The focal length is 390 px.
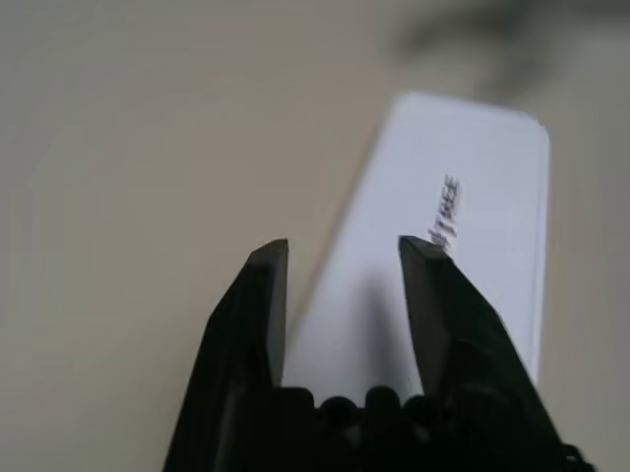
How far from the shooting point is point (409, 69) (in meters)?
0.25

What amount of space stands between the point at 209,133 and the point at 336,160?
7.2cm

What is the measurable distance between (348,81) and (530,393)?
21.6 centimetres

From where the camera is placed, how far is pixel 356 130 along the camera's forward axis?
21.4 centimetres

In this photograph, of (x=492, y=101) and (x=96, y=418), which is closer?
(x=96, y=418)

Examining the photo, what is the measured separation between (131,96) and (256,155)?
8.6cm

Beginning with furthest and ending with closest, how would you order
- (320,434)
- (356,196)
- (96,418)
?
1. (356,196)
2. (96,418)
3. (320,434)

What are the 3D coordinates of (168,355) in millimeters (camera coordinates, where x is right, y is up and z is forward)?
(-56, -46, 149)

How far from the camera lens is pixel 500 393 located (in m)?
0.06

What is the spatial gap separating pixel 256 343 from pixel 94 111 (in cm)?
20.0

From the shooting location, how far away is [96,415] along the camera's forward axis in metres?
0.14

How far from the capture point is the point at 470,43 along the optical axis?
10.40 inches

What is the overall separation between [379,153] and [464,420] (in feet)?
0.53

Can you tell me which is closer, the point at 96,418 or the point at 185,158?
the point at 96,418

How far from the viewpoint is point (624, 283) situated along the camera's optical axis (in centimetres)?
16.6

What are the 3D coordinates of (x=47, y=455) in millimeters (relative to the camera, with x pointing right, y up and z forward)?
(-90, -74, 131)

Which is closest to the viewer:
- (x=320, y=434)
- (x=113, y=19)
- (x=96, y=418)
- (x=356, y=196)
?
(x=320, y=434)

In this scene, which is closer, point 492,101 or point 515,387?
point 515,387

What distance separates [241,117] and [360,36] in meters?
0.11

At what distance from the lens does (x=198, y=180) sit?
0.20 m

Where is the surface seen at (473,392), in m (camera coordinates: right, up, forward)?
(0.026, -0.026, 0.064)

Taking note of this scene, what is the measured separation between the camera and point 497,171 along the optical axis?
7.79 inches

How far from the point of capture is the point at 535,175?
19.6cm
